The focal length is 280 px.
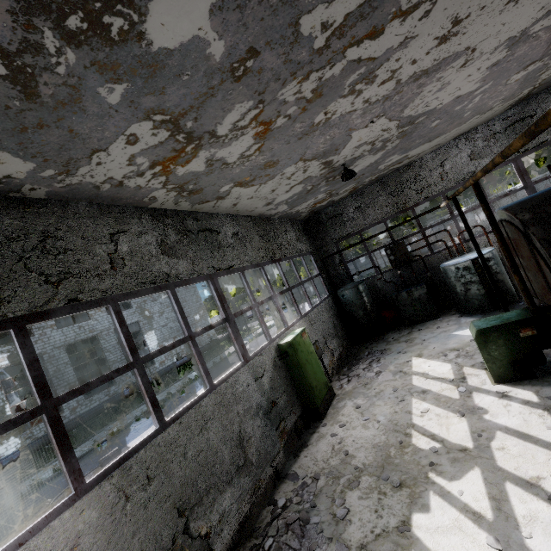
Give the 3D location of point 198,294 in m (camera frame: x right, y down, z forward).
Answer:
(-11.07, 2.78, 39.56)

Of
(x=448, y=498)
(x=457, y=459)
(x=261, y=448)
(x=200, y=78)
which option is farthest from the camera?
(x=261, y=448)

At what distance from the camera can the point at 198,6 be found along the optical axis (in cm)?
269

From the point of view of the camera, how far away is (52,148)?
3.60 m

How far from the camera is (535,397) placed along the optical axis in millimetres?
5547

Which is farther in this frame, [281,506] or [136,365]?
[281,506]

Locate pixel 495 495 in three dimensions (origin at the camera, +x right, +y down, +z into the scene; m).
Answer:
(3.24, 3.24, 4.06)

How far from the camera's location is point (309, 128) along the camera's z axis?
5859mm

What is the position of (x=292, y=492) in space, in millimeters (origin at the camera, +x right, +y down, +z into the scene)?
(353, 4568, 5789)

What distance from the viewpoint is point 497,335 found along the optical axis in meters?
6.28

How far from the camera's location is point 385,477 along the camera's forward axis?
16.9 ft

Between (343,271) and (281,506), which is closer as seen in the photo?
(281,506)

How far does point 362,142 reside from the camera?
7855mm

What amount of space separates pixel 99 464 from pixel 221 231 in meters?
12.6

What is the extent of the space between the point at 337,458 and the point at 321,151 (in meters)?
7.48

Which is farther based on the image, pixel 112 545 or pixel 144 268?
pixel 144 268

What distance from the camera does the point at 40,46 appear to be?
2.47 metres

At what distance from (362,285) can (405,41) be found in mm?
10109

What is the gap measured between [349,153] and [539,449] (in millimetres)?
7794

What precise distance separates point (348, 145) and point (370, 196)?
21.5ft

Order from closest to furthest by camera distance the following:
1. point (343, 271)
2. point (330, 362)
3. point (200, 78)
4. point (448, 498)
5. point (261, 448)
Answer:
point (200, 78) < point (448, 498) < point (261, 448) < point (330, 362) < point (343, 271)

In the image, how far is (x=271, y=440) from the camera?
668cm

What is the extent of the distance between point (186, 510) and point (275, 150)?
6.96 m
